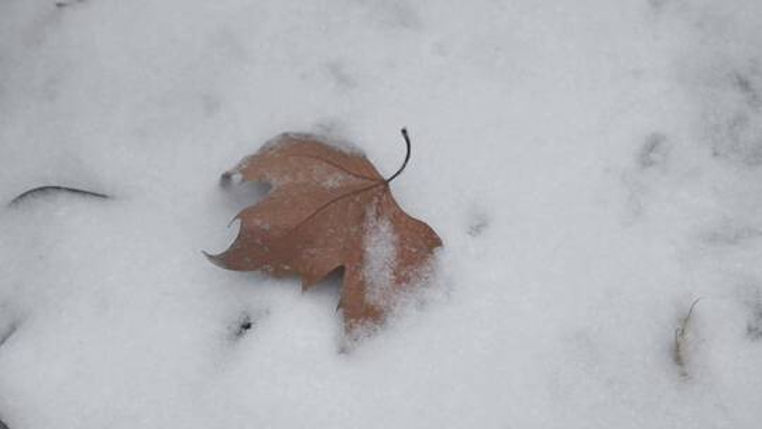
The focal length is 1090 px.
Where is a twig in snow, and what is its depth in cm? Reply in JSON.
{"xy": [683, 342], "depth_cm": 66.5}
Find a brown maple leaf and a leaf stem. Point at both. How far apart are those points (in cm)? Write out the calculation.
Brown maple leaf: pixel (329, 226), depth ≈ 67.1 cm
Leaf stem: pixel (407, 155), depth ≈ 70.2 cm
Offset across the image ≈ 6.6 cm
Depth offset = 70.2 - 67.1 = 3.1 cm
Total distance = √(offset across the image² + depth offset²) = √(6.6² + 3.1²) = 7.3 cm
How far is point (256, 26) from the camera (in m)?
0.78
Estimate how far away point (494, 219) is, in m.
0.70
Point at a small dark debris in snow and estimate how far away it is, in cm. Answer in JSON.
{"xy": [54, 191], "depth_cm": 70.8}
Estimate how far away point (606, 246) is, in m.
0.69
